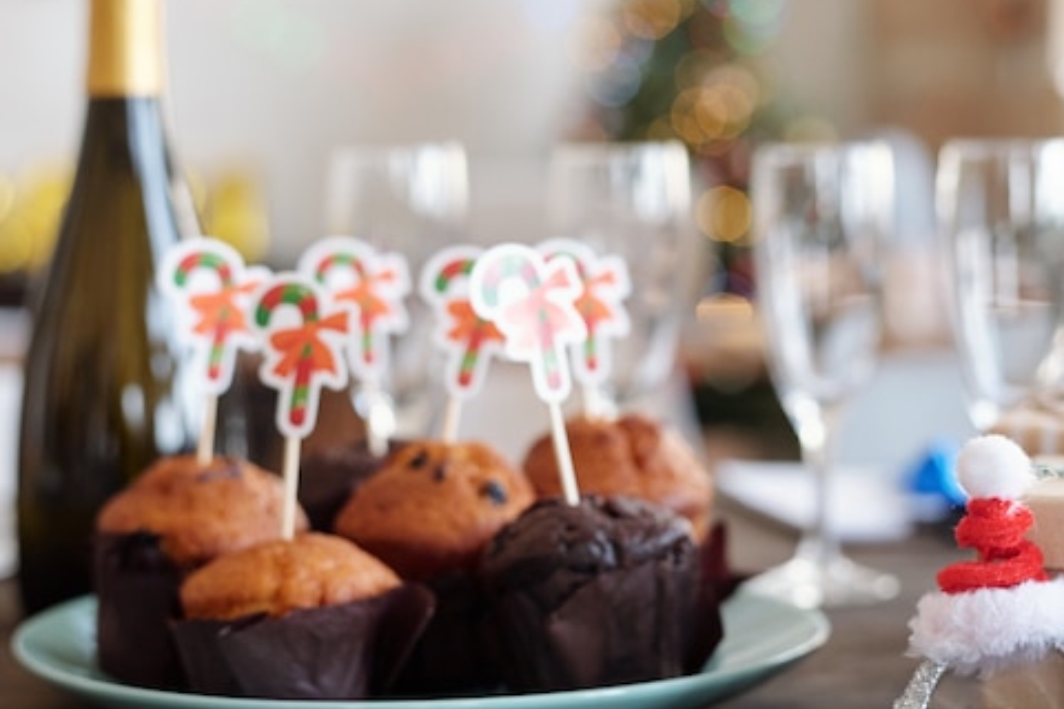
**I'm trying to tell which is farther from the camera, the champagne flute at (823, 329) or the dark brown paper cupcake liner at (307, 650).**
champagne flute

**Compute the real length of the dark brown paper cupcake liner at (307, 650). Use centimetres.**
7.8

**How long is the champagne flute at (823, 329) please in centimetres?**
19.5

